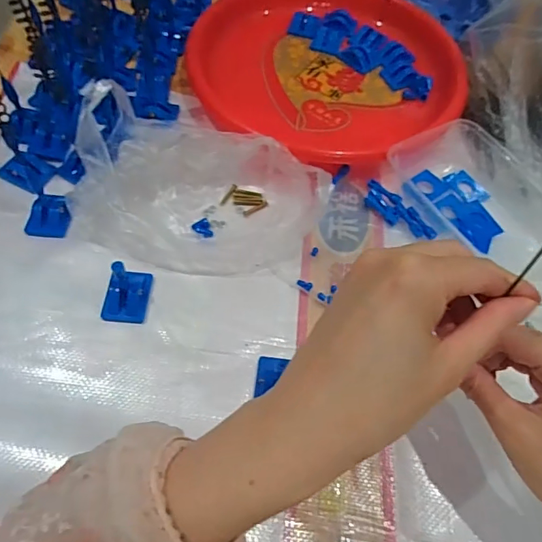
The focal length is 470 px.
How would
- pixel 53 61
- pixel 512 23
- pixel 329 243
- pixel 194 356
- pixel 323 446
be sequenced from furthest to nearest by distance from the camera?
pixel 512 23
pixel 53 61
pixel 329 243
pixel 194 356
pixel 323 446

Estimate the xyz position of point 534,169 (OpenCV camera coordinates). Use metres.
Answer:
(0.248, -0.096, 0.440)

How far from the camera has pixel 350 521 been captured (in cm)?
30.7

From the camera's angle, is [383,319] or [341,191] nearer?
[383,319]

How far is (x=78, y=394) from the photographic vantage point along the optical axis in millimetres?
345

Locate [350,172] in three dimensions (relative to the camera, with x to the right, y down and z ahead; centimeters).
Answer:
(8.0, -9.9, 47.0)

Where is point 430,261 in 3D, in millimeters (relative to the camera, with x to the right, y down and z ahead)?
(67, -4, 196)

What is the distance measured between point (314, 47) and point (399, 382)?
487 mm

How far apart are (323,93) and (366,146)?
9.1 centimetres

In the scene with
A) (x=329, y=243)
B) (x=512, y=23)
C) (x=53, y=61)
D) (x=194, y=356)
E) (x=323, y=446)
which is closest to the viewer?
(x=323, y=446)

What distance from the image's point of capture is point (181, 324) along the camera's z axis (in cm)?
37.6

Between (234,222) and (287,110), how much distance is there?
0.514 feet

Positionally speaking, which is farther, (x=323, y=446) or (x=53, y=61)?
(x=53, y=61)

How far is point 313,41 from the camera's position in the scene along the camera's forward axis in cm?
56.0

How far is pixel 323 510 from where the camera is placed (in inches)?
12.17

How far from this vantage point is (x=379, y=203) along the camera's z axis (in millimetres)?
440

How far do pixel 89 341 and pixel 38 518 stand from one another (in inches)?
7.19

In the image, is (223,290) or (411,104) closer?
(223,290)

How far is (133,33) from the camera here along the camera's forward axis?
21.69 inches

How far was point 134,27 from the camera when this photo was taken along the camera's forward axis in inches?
21.88

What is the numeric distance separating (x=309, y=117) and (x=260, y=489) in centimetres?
40.8

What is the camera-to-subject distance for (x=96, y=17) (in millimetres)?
555

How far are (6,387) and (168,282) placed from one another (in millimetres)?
141
